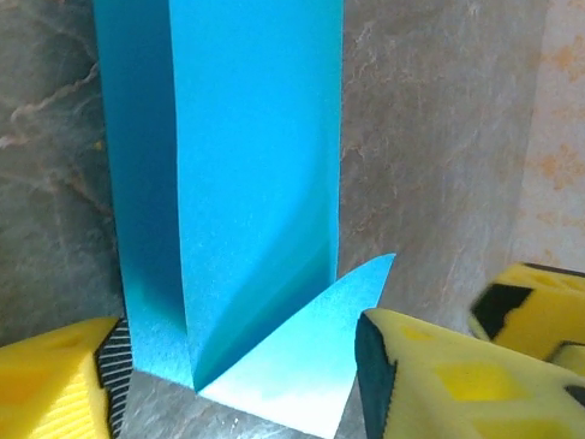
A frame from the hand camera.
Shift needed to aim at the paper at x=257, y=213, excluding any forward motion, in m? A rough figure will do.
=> 0.00 m right and 0.01 m up, then it's aligned.
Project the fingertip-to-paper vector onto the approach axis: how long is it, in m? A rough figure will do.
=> 0.03 m more.
